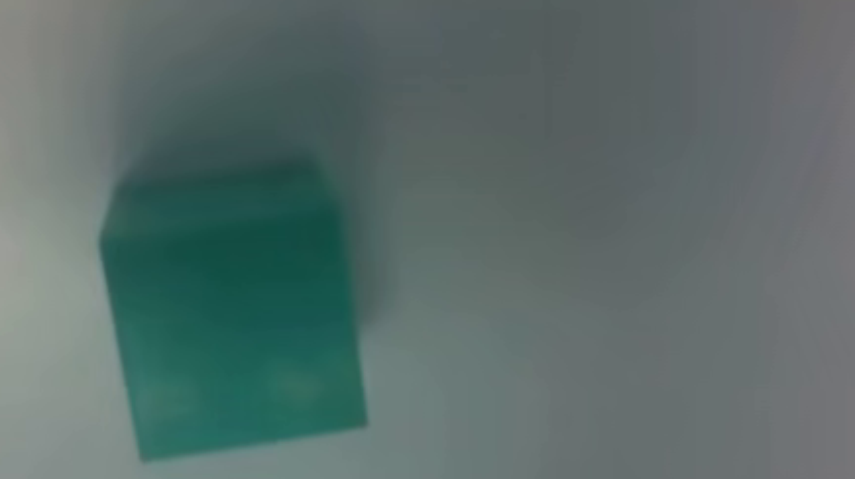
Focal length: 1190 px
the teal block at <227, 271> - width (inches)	1.5
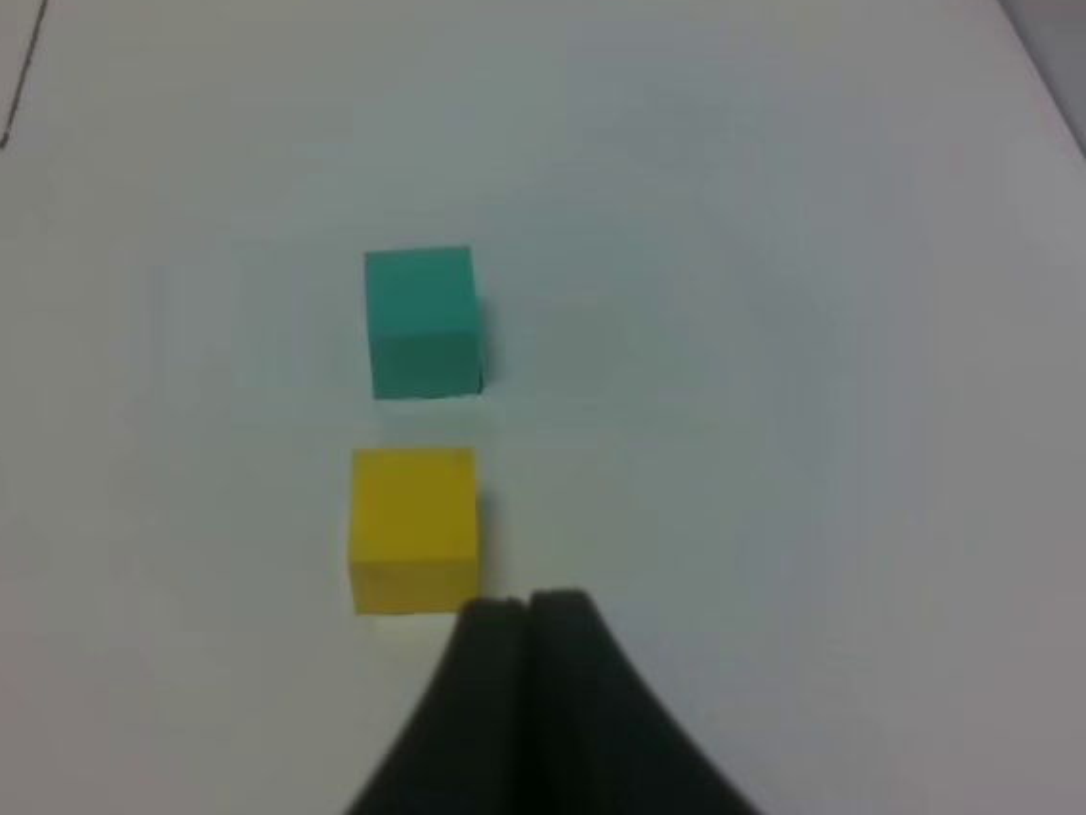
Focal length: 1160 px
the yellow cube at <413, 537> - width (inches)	1.6
